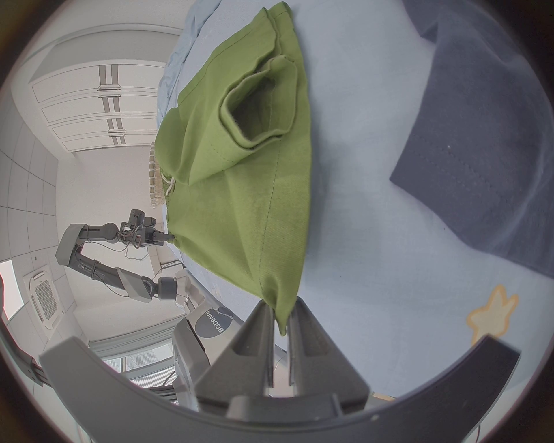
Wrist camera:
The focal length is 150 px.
d_depth(the surface at (151,172), the surface at (379,255)) - 13 in
range to the surface at (327,298) - 4 in
viewer distance to the surface at (194,93) - 6 in
nearer item, the surface at (221,239) vs the surface at (336,106) - the surface at (336,106)
estimated depth of the surface at (352,266) - 3 in
